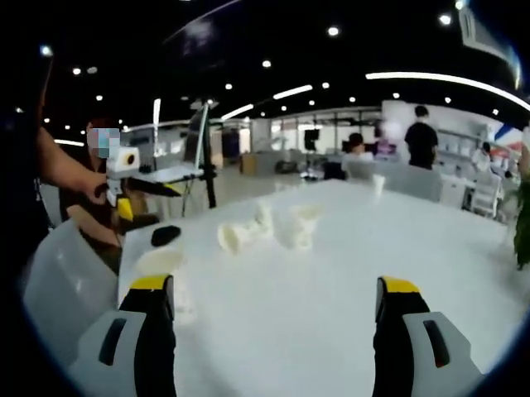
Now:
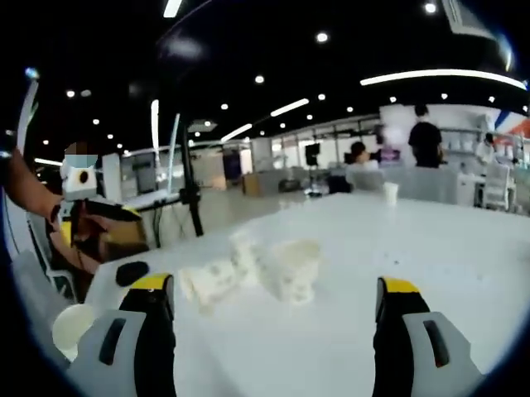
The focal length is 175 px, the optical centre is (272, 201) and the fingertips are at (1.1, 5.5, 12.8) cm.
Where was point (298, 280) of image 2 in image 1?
[305, 230]
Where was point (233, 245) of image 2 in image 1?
[260, 208]
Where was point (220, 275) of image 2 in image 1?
[250, 229]
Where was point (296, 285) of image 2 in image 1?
[303, 234]
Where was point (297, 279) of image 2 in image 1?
[305, 229]
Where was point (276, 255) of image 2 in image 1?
[291, 214]
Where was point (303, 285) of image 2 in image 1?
[308, 234]
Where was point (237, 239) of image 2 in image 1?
[262, 204]
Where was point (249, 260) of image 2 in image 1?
[269, 220]
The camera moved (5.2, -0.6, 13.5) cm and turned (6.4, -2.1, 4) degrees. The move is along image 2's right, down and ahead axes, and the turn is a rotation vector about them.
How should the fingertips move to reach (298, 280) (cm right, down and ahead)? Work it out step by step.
Same point in image 1: (305, 230)
Lens distortion: too large to triangulate
Depth by eye ≈ 20.1 cm
Right of the camera ≈ 3.2 cm
Down from the camera ≈ 10.0 cm
From the fingertips = (right, down, depth) − fingertips = (3.2, 10.0, 20.1) − (1.1, 5.5, 12.8) = (2.1, 4.5, 7.3) cm
Between the fingers? no
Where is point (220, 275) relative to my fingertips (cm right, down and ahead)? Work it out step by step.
Same point in image 1: (250, 229)
Lens distortion: too large to triangulate
Depth by eye ≈ 24.8 cm
Right of the camera ≈ -8.2 cm
Down from the camera ≈ 11.6 cm
From the fingertips = (right, down, depth) − fingertips = (-8.2, 11.6, 24.8) − (1.1, 5.5, 12.8) = (-9.3, 6.1, 12.0) cm
Between the fingers? no
